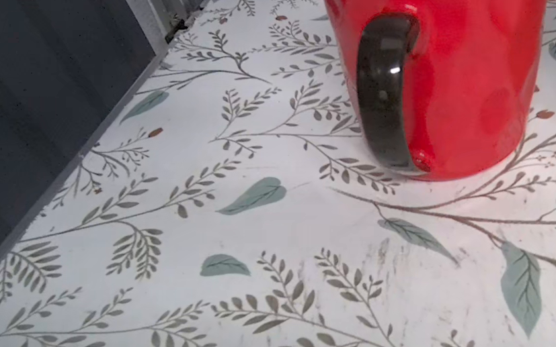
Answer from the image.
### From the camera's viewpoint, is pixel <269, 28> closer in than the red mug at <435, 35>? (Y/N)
N

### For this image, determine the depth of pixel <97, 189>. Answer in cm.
I'd estimate 27.1 centimetres.

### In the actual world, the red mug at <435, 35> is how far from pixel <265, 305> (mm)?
They're about 112 millimetres apart.

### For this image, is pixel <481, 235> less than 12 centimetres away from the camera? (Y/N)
N

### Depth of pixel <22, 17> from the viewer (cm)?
Approximately 37.6 centimetres.

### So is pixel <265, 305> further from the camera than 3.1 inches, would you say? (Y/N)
Y

